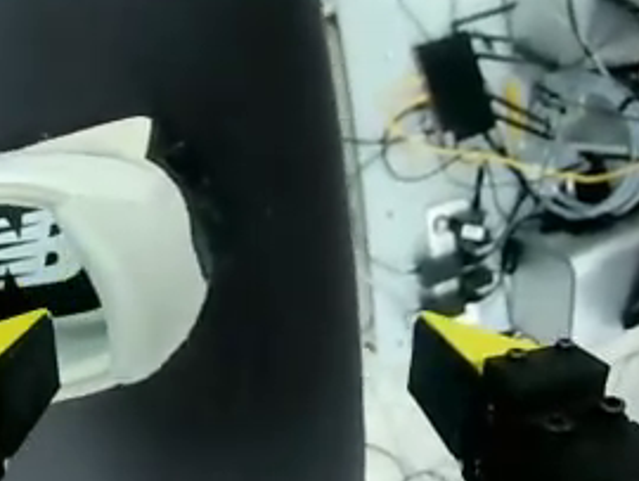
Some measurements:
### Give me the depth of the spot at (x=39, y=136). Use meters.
0.194 meters

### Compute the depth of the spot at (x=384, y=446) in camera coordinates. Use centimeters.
123.1 centimeters

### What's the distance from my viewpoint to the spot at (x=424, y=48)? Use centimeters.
86.6 centimeters

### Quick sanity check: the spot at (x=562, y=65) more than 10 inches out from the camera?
yes

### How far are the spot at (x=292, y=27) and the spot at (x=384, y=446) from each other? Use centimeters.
122.1 centimeters

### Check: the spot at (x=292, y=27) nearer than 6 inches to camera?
no

